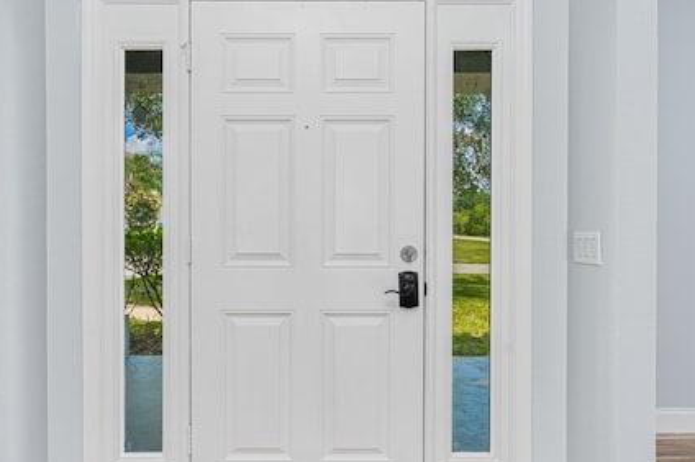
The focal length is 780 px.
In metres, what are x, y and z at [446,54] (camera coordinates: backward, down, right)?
(-2.98, -0.67, 0.37)

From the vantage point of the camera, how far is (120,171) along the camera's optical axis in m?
2.91

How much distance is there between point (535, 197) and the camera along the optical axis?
297 cm

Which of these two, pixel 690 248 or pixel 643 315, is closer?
pixel 643 315

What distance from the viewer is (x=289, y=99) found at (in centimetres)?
296

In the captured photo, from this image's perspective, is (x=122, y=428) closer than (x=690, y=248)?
Yes

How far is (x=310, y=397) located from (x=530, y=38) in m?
1.59

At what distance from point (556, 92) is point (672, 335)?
1.86 m

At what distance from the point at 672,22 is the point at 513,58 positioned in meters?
1.68

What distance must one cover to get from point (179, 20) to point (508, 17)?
4.09ft

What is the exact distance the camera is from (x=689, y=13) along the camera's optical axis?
4.18 metres

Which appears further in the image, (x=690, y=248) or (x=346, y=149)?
(x=690, y=248)

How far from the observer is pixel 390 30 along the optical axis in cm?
297

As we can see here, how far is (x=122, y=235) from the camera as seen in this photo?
2.93 metres

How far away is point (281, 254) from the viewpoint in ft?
9.75

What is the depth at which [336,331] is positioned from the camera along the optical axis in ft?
9.77

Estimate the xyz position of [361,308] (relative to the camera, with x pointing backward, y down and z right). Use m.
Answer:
(-2.98, 0.30, 0.05)

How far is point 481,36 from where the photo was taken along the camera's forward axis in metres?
2.98

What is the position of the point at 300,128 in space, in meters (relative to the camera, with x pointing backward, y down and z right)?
(-2.96, -0.39, -0.18)

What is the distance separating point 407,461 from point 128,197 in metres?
1.47

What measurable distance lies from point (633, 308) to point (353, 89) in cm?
127
